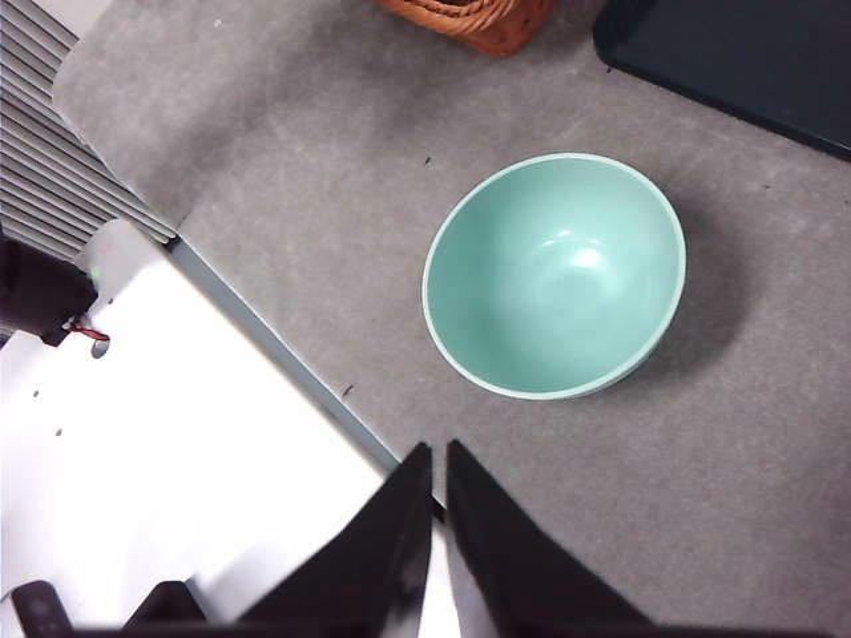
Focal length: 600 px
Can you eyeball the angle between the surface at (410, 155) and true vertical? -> 90 degrees
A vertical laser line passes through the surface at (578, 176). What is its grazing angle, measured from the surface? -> 21 degrees
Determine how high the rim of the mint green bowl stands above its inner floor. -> 5 cm
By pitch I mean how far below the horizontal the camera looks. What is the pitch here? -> 58 degrees
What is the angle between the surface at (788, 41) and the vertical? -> 89 degrees
